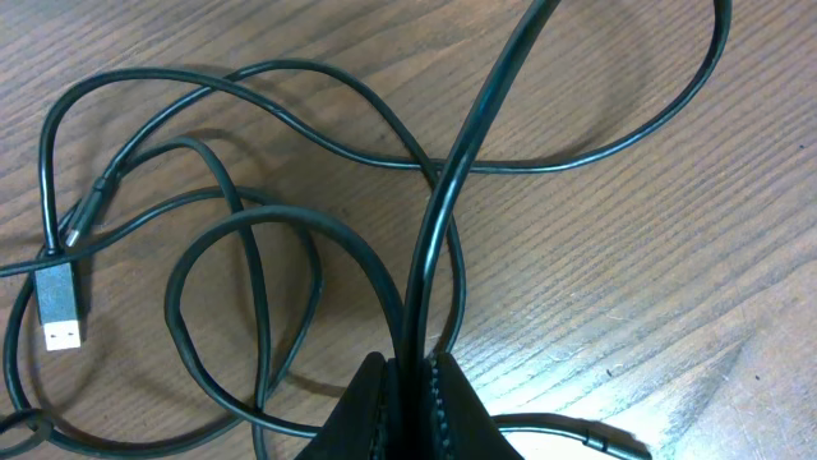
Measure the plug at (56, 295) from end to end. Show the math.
True size ≈ 3.7 cm
Opposite edges: (53, 267), (64, 348)
Size in pixels = sqrt((64 - 53)^2 + (348 - 267)^2) = 82 px
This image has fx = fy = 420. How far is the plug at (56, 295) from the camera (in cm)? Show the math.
Depth = focal length * true size / size in pixels = 420 * 3.7 / 82 = 19.0 cm
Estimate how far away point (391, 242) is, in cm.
18.8
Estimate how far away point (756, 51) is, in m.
0.191
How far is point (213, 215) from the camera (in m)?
0.194
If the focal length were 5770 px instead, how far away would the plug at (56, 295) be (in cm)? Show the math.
Depth = focal length * true size / size in pixels = 5770 * 3.7 / 82 = 260.4 cm
